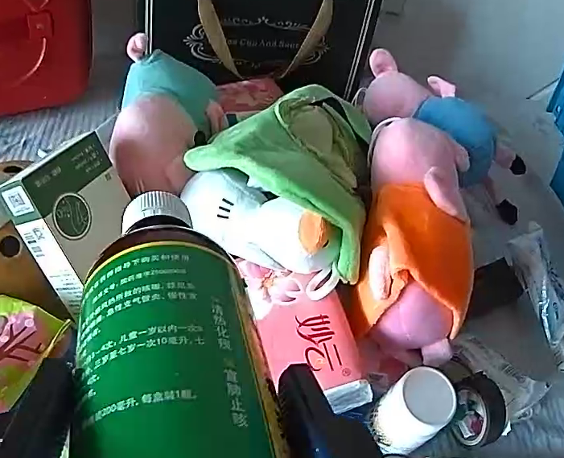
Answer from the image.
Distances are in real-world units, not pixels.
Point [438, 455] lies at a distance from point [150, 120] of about thirteen inches.
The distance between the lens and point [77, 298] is twelve inches.
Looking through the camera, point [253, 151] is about eleven inches away.
